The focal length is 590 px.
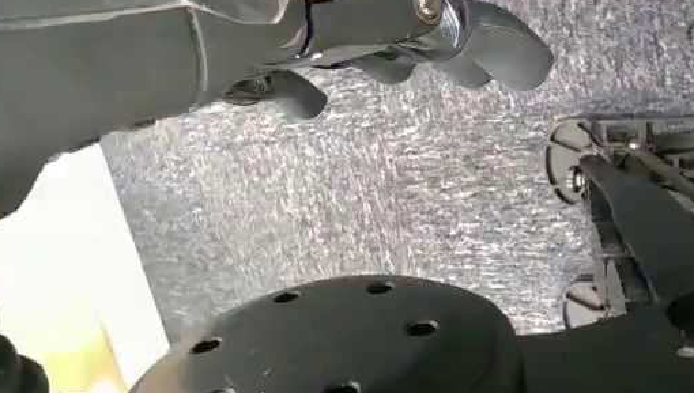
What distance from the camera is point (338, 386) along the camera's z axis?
135mm

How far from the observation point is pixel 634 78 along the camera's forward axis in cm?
42.8

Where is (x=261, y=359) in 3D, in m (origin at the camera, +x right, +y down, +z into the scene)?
(-0.021, 0.041, 0.148)

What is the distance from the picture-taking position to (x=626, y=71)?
0.430 meters

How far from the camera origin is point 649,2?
1.328 ft

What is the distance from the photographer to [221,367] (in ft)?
0.488

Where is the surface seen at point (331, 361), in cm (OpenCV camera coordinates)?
(-0.4, 4.0, 14.2)

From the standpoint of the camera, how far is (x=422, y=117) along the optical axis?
0.550m

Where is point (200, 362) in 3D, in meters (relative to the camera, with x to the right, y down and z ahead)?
(-0.038, 0.043, 0.154)

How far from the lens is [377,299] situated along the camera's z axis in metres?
0.163

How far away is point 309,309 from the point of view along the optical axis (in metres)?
0.166

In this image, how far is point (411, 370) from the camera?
134mm
